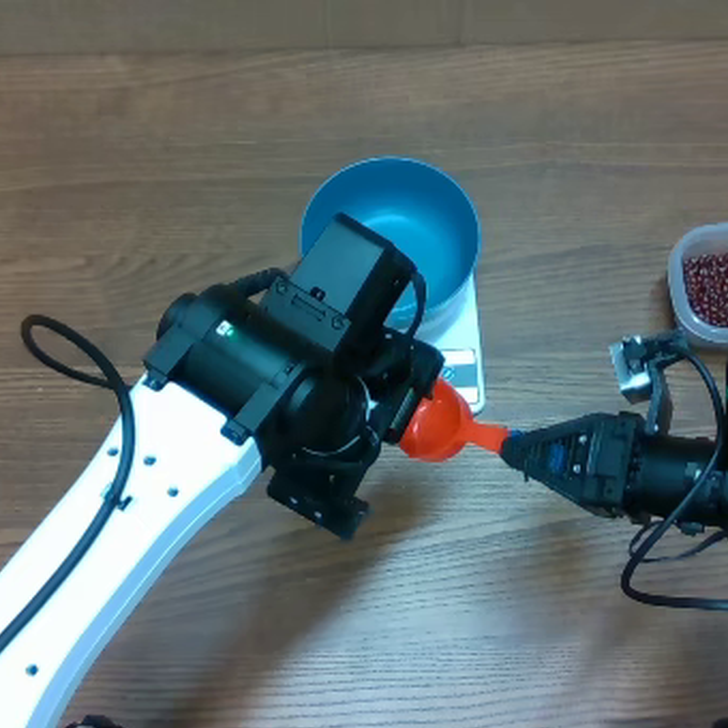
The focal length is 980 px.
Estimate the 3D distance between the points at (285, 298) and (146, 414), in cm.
11.2
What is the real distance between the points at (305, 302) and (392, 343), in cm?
14.5
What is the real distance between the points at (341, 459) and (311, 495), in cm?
4.2
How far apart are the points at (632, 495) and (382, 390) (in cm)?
18.6
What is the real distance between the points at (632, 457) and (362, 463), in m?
0.18
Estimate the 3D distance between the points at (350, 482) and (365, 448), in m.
0.02
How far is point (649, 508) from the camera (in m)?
0.66
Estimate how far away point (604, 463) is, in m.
0.67
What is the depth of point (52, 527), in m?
0.43
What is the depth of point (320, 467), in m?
0.63
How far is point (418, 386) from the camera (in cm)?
63.5
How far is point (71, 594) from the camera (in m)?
0.41
